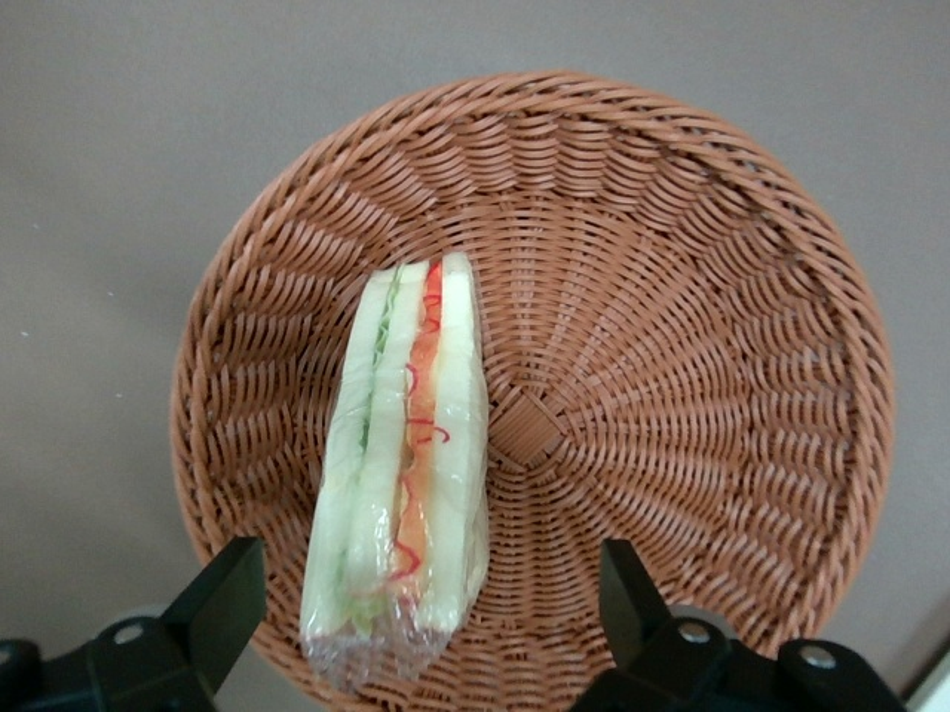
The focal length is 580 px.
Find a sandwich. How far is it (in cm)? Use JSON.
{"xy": [403, 475], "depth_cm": 18.5}
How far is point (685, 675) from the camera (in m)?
0.09
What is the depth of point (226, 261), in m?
0.22
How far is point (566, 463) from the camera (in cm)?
27.5
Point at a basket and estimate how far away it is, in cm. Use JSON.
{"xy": [699, 371], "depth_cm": 26.6}
